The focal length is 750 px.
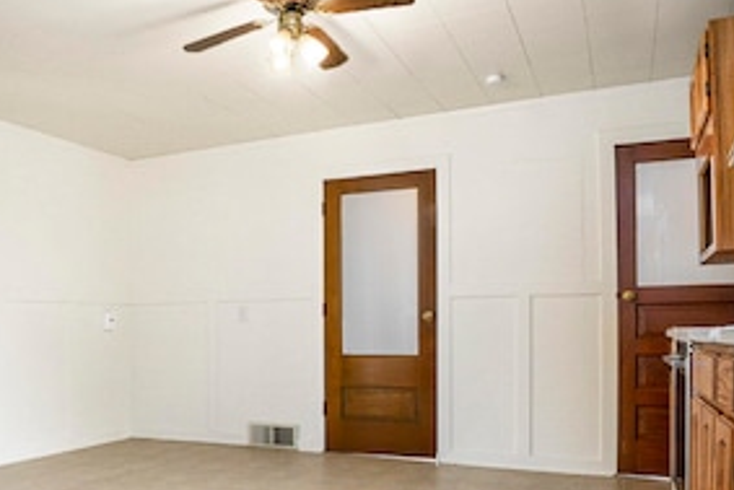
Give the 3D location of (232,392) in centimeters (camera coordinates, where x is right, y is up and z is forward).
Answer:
(-118, -129, 632)

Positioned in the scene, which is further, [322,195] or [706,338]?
[322,195]

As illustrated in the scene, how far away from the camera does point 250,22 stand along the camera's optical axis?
3708 mm

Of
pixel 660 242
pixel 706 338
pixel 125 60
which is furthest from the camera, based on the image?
pixel 660 242

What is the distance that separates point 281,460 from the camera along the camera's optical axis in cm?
560

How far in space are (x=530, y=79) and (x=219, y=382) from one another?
11.0 ft

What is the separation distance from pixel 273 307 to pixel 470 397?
1.75 metres

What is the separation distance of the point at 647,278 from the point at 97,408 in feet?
14.2

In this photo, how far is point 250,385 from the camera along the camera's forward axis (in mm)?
6274

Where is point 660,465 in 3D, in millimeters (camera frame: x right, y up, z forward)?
(1848, -1470, 5269)

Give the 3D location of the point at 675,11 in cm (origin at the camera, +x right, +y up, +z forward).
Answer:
(147, 113, 438)

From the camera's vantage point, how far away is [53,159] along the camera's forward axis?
589 centimetres

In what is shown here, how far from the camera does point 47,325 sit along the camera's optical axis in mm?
5642

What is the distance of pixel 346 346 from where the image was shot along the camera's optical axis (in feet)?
19.8

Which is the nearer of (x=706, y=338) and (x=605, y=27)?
(x=706, y=338)

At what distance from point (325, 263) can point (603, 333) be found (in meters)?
2.06

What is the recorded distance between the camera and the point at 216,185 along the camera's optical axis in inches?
258

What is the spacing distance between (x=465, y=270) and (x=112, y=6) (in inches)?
125

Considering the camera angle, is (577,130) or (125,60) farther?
(577,130)

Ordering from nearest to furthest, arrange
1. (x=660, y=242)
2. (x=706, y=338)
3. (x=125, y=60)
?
1. (x=706, y=338)
2. (x=125, y=60)
3. (x=660, y=242)

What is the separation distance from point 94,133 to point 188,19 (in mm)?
2353

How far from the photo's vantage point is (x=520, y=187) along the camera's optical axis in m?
5.73

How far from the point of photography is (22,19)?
3703 mm
